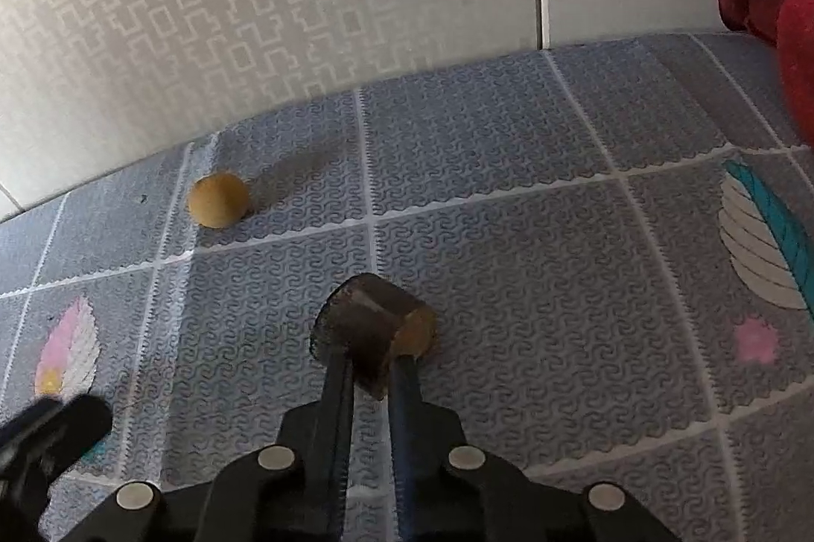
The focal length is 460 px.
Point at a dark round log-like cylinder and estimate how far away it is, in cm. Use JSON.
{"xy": [369, 316], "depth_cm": 12.5}
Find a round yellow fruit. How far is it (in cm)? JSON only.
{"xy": [220, 199], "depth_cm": 19.4}
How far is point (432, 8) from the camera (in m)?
0.219
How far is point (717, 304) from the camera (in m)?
0.127
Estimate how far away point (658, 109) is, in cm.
18.7
